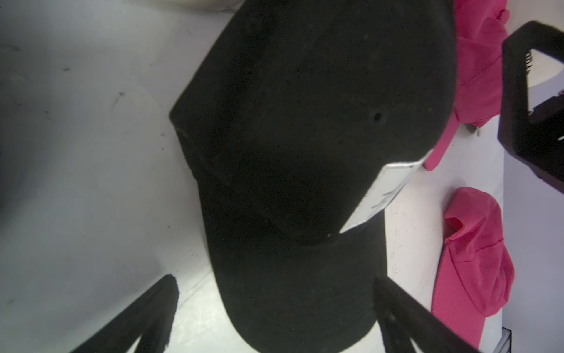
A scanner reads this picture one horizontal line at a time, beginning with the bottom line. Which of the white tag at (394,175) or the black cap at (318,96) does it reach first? the white tag
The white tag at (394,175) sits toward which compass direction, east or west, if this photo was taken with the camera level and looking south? west
